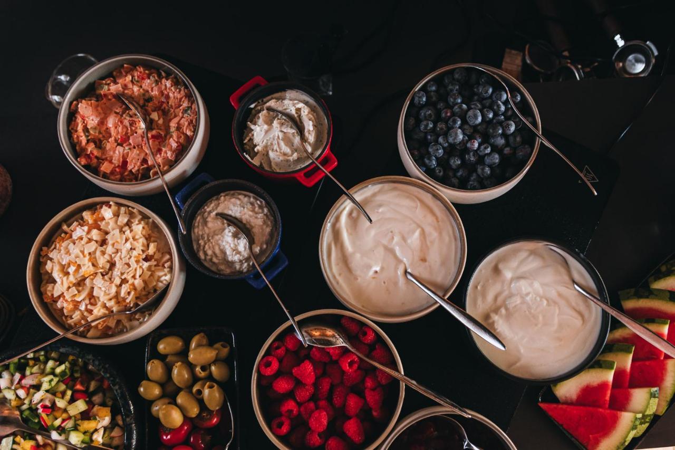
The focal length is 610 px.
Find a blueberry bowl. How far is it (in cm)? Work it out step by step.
Pixel: (467, 133)
Endpoints: (404, 105), (533, 161)
Span in the image = √((533 − 404)² + (161 − 105)²) = 141 px
Actual span ≈ 15.2 cm
Distance = focal length × actual span / span in the image = 610 × 15.2 / 141 = 65.8 cm
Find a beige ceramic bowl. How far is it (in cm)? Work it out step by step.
Pixel: (69, 219)
Endpoints: (29, 256), (182, 291)
Span in the image = √((182 − 29)² + (291 − 256)²) = 157 px
Actual span ≈ 16.3 cm
Distance = focal length × actual span / span in the image = 610 × 16.3 / 157 = 63.3 cm
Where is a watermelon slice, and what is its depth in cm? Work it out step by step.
Pixel: (595, 425)
Endpoints: (539, 405), (634, 434)
Span in the image = √((634 − 539)² + (434 − 405)²) = 99 px
Actual span ≈ 11.0 cm
Distance = focal length × actual span / span in the image = 610 × 11.0 / 99 = 67.8 cm
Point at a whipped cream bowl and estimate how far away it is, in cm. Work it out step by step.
Pixel: (538, 310)
Endpoints: (496, 248), (578, 372)
Span in the image = √((578 − 496)² + (372 − 248)²) = 149 px
Actual span ≈ 15.4 cm
Distance = focal length × actual span / span in the image = 610 × 15.4 / 149 = 63.0 cm
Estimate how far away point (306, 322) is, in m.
0.623
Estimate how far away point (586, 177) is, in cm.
70.8
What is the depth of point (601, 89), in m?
0.744
